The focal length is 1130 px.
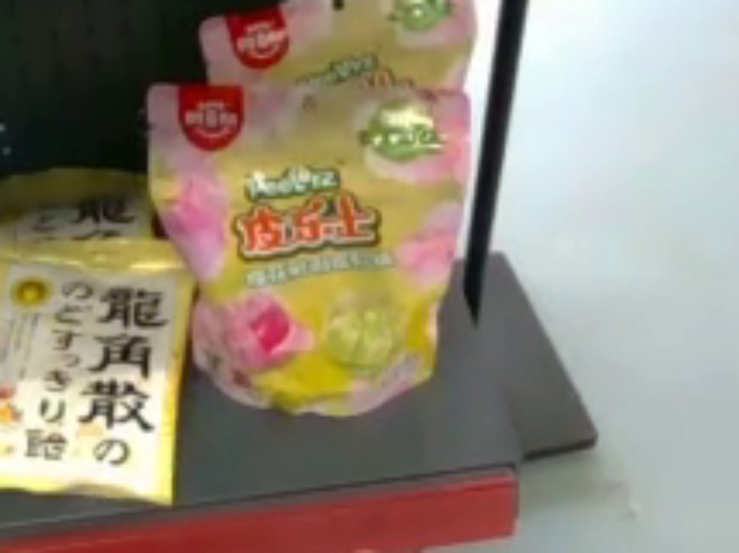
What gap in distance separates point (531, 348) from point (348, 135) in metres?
0.831

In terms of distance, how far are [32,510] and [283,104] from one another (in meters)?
0.274

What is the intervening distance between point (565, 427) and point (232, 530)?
74.5 cm

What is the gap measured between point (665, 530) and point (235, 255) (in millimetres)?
795

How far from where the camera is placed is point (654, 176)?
65.00 inches

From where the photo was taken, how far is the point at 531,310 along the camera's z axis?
4.661 ft

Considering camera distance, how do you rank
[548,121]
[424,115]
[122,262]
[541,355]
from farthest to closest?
1. [548,121]
2. [541,355]
3. [122,262]
4. [424,115]

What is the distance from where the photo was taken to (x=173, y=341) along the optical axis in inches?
27.96

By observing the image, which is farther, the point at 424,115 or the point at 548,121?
the point at 548,121

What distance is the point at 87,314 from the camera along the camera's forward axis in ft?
2.343

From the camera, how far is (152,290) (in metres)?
0.733

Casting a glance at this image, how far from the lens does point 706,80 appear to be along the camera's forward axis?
179.3 cm

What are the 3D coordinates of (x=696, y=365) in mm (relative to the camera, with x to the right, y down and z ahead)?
(389, 108, 1427)

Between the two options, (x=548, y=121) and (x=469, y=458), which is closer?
(x=469, y=458)

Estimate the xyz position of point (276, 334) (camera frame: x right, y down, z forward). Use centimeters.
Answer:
(-5.5, 3.4, 66.3)

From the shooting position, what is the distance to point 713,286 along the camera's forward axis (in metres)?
1.515

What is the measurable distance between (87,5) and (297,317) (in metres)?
0.274

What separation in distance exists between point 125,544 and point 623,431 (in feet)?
2.678

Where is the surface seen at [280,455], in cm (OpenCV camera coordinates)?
(-5.4, 10.8, 68.4)

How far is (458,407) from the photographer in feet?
2.362

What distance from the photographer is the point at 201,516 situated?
0.657 meters

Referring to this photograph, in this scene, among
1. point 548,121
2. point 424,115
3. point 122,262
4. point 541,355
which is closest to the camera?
point 424,115

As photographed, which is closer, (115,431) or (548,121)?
(115,431)
